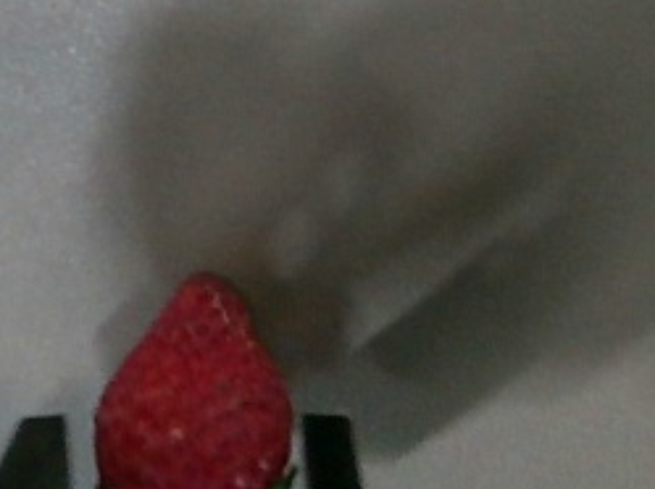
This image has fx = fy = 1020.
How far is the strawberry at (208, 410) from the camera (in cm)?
13.8
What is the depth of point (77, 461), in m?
0.17
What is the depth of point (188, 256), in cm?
15.2
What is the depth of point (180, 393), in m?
0.13
